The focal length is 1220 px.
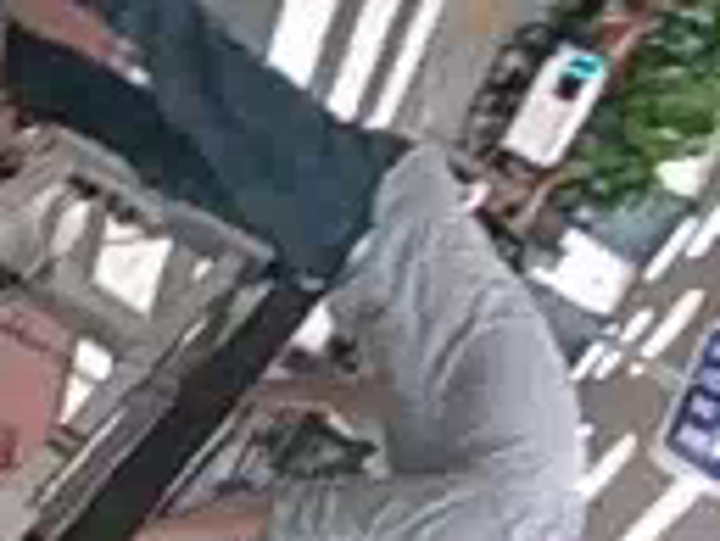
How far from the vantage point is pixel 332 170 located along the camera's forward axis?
6.378 ft

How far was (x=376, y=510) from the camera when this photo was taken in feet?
6.198

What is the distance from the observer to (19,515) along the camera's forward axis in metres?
2.020

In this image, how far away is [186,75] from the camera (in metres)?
1.937

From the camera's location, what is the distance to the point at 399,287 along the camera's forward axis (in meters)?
1.967
